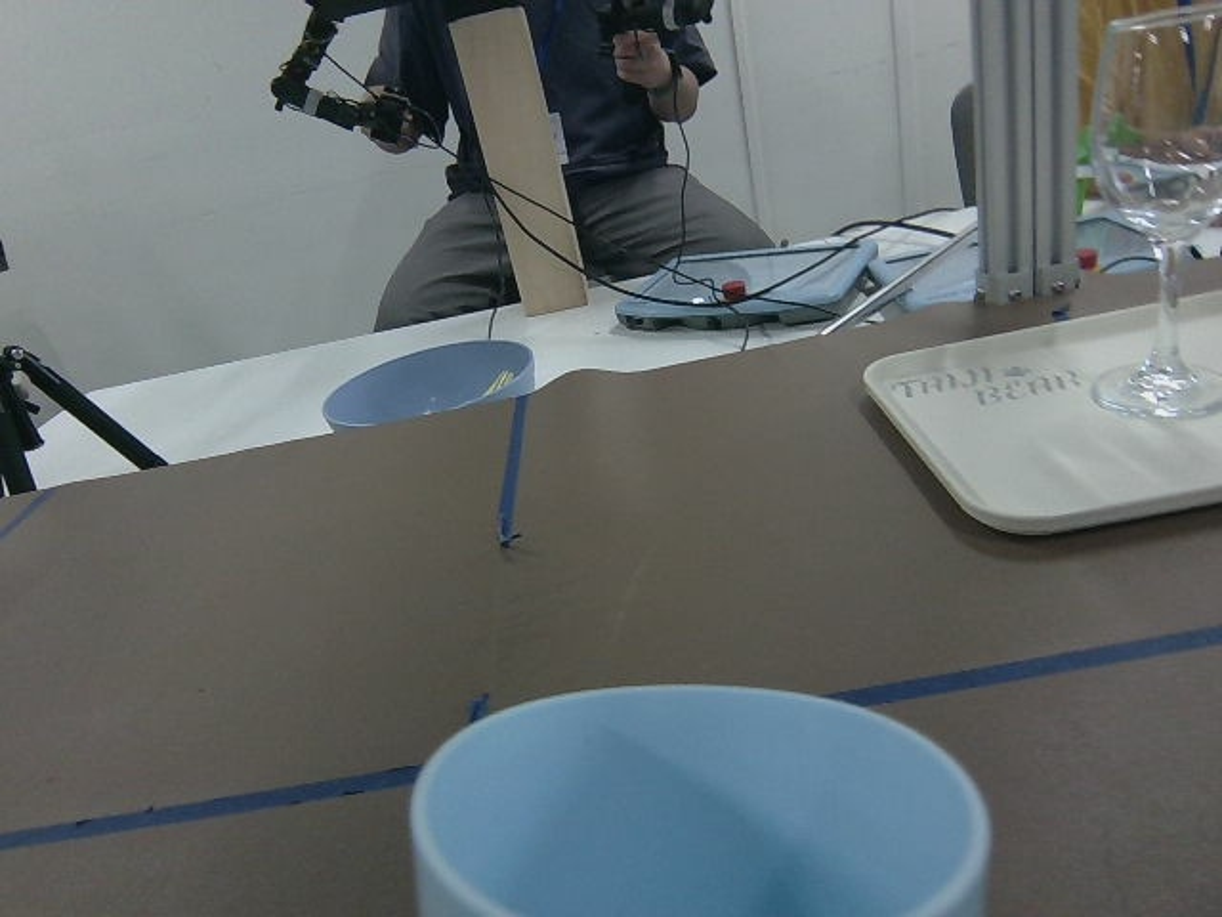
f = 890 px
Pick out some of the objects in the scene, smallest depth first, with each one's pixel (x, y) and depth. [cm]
1. clear wine glass: [1158, 88]; 42.0 cm
2. white tray: [1011, 426]; 50.4 cm
3. black tripod: [20, 434]; 85.9 cm
4. light blue cup: [447, 377]; 88.7 cm
5. light blue plastic case: [791, 285]; 107.0 cm
6. wooden board: [505, 90]; 116.4 cm

